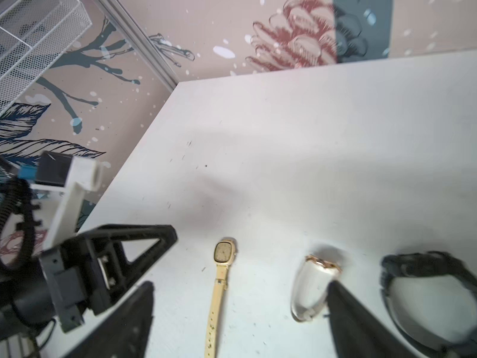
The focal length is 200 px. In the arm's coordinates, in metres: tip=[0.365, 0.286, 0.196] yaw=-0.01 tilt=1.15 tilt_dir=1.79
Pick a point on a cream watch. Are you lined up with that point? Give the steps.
Cream watch: pixel (225, 250)
Going straight down, the gripper lands at: (312, 317)
Error right in the picture: about -0.112 m
Error up in the picture: about 0.080 m
Picture right, in the arm's axes = (cos(yaw), sin(yaw)) = (cos(-0.01), sin(-0.01)) = (1.000, -0.010)
Picture up, in the arm's axes = (-sin(yaw), cos(yaw)) = (0.010, 1.000)
Move = error right * picture right + error up * picture up = -0.112 * (1.000, -0.010) + 0.080 * (0.010, 1.000) = (-0.111, 0.081) m
New position = tip + move = (0.365, 0.286) + (-0.111, 0.081) = (0.254, 0.367) m
Distance to move = sqrt((-0.111)^2 + 0.081^2) = 0.137 m
Lined up (within 0.02 m)? 0.137 >= 0.02, so no
